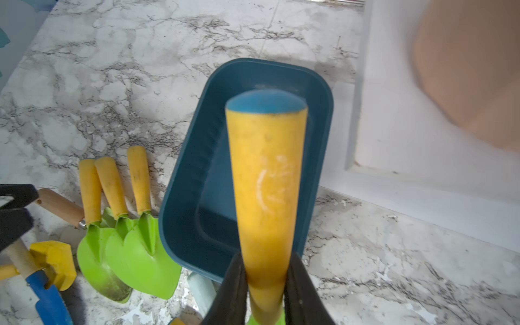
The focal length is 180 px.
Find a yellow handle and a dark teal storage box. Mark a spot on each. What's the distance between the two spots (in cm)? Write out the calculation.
Yellow handle: pixel (136, 152), depth ≈ 27.8 cm
Dark teal storage box: pixel (197, 215), depth ≈ 26.2 cm
Offset across the image ≈ 13.1 cm
Depth offset = 27.8 − 26.2 = 1.6 cm
Distance = √(offset across the image² + depth offset²) = √(13.1² + 1.6²) = 13.2 cm
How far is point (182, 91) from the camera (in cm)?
32.0
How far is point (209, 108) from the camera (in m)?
0.250
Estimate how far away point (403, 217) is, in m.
0.234
